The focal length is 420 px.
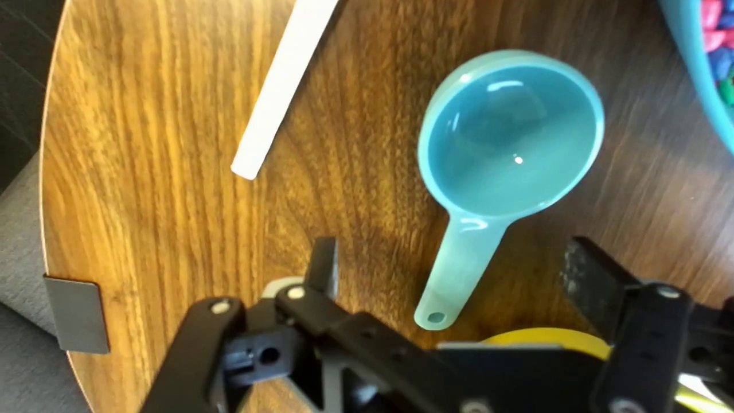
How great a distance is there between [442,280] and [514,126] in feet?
0.269

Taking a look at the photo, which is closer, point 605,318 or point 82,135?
point 605,318

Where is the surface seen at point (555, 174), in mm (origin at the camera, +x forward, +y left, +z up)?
(162, -71, 13)

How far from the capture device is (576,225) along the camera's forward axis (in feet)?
0.659

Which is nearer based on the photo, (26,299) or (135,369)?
(135,369)

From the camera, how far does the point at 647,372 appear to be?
0.079 metres

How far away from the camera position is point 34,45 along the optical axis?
118.6 cm

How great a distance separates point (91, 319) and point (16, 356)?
1.139 m

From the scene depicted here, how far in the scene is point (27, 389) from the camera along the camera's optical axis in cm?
102.1

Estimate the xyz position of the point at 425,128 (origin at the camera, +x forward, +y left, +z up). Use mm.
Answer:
(148, -19, 28)

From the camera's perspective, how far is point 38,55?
3.935 feet

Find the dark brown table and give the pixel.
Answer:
[172, 115]

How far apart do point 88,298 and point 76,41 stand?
131 mm

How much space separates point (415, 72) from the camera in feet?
0.553

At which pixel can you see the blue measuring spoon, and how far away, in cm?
(511, 137), 16.7 cm

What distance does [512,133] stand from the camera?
0.167m

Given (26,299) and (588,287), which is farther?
(26,299)

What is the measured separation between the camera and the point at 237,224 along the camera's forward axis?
202 millimetres

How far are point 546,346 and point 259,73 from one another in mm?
141
